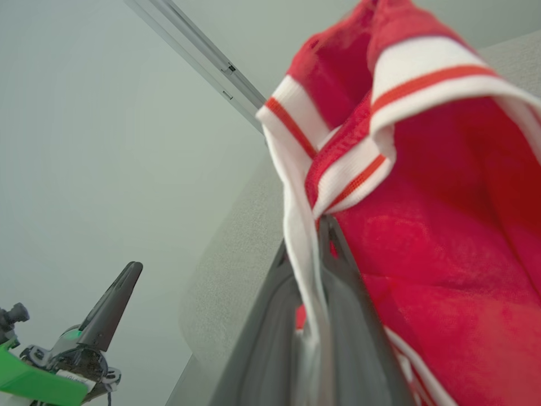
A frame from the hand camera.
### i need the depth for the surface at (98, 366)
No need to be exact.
11in or so.

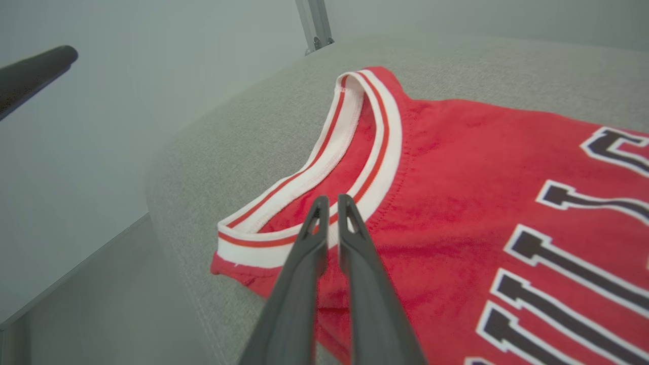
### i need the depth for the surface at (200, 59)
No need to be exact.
26in or so.

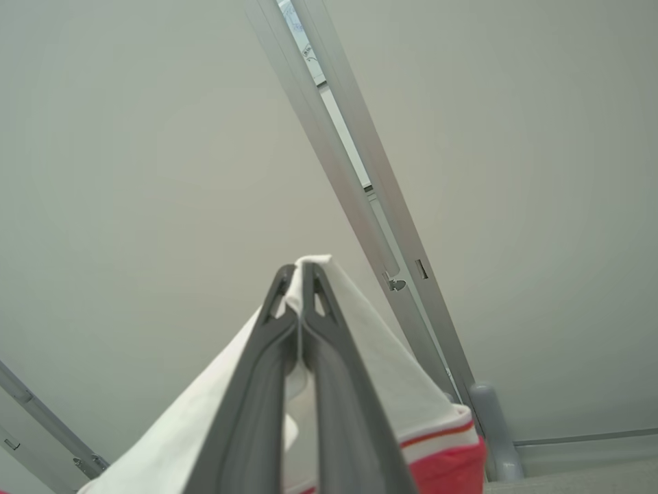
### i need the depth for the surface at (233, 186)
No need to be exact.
19in or so.

